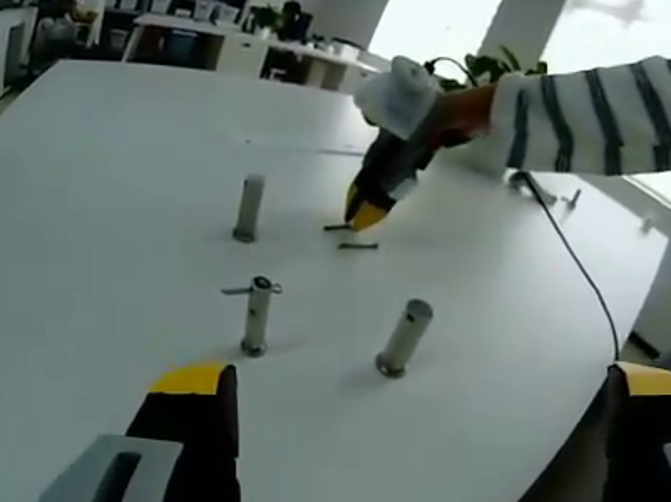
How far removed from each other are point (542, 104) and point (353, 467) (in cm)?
36.0

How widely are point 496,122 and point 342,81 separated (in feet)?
10.336

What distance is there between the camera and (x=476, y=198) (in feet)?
2.260

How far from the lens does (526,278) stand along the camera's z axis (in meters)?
0.451

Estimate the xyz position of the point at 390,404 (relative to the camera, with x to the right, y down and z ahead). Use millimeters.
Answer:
(35, 112, 240)

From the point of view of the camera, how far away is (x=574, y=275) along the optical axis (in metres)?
0.509

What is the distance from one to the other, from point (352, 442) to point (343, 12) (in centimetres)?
547.9

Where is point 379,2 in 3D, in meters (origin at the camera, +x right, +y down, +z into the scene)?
(0.405, -3.202, 3.759)

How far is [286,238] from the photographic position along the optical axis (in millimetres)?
378

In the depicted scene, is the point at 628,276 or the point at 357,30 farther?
the point at 357,30

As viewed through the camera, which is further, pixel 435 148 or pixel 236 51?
pixel 236 51

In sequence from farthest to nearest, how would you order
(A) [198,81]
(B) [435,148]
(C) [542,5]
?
1. (C) [542,5]
2. (A) [198,81]
3. (B) [435,148]

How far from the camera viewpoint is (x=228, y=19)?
13.442 ft

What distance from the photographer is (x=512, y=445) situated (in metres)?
0.219

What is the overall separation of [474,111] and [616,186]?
2.273 meters

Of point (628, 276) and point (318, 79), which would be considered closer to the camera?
point (628, 276)

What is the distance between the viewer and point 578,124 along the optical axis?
270 millimetres

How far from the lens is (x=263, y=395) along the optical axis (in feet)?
0.726

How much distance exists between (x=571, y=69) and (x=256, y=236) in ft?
9.058

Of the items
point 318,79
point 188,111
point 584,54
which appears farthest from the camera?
point 318,79

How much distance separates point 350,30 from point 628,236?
4596 mm

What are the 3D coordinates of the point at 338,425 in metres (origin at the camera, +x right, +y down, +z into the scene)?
(-0.003, 0.116, 0.216)

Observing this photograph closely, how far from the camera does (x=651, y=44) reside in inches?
54.25
